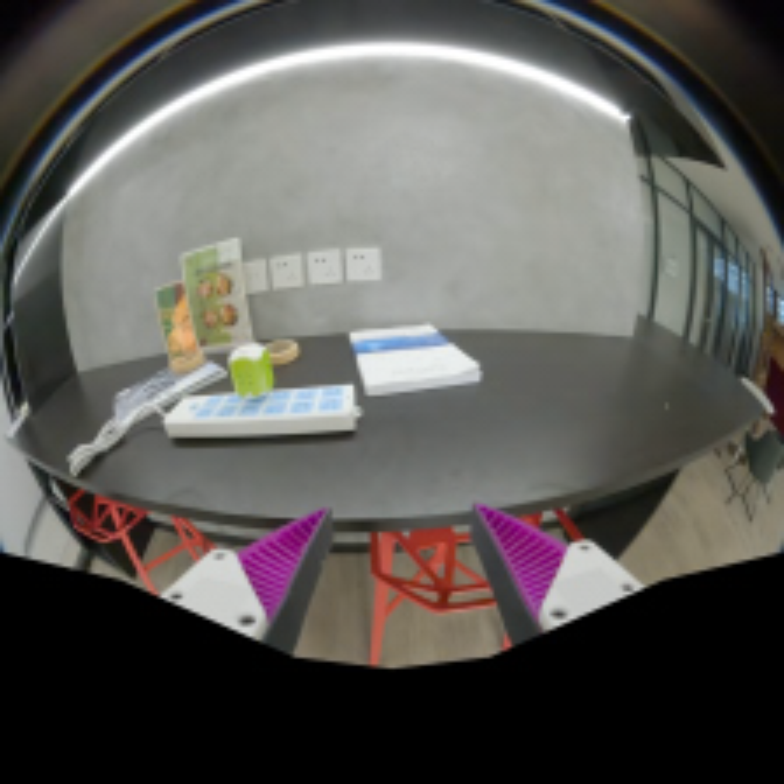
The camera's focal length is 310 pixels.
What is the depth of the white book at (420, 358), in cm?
64.0
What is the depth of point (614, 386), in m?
0.523
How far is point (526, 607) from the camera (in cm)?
6.6
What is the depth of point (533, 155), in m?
0.595
